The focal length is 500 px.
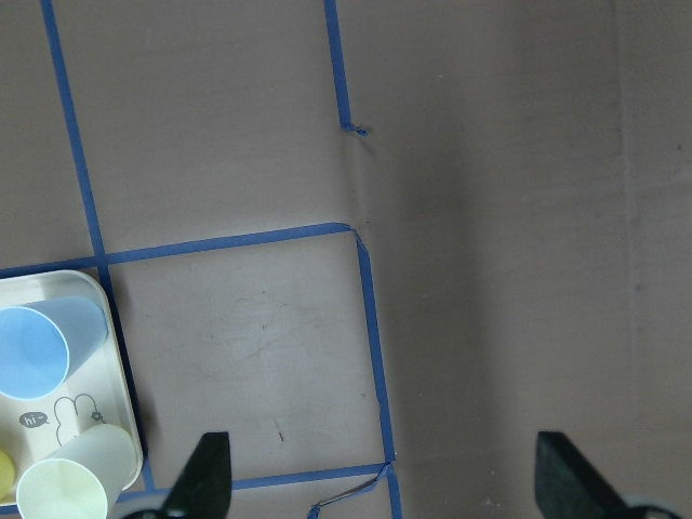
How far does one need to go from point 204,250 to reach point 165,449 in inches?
8.01

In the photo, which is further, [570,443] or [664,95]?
[664,95]

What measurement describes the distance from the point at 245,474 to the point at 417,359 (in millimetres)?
205

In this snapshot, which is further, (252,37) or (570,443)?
(252,37)

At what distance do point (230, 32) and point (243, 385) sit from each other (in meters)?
0.319

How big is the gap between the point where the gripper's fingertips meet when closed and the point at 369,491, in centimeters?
37.5

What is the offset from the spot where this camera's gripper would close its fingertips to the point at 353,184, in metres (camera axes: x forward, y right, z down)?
(0.288, -0.009, -0.127)

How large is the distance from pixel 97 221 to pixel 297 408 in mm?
255

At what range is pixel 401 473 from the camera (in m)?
0.491

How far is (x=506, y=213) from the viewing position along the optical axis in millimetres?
450

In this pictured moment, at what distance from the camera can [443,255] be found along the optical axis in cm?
45.7

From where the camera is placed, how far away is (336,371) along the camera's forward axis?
0.476 meters

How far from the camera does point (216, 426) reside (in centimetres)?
48.8

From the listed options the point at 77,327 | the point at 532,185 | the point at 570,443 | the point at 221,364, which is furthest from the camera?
the point at 221,364

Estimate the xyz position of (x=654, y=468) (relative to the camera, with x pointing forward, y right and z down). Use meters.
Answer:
(0.487, 0.299, 0.202)

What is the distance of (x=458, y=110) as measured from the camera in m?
0.437

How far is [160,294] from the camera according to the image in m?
0.468

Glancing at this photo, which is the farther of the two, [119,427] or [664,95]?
[119,427]

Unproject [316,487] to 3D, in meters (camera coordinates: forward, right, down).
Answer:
(0.495, -0.032, 0.223)

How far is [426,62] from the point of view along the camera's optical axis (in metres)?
0.431

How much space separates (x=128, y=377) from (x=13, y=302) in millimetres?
128

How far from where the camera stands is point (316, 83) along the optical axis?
43.5 cm

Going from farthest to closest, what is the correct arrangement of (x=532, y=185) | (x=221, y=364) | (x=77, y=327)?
(x=221, y=364), (x=532, y=185), (x=77, y=327)

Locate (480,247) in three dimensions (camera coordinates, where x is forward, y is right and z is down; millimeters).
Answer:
(455, 120, -13)

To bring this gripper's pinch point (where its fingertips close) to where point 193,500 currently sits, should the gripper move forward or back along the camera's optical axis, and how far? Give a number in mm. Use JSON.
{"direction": "back", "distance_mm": 50}

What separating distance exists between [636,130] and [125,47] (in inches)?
17.69

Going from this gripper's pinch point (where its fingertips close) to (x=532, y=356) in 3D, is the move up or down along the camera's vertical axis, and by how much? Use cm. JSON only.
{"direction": "down", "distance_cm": 3.1}
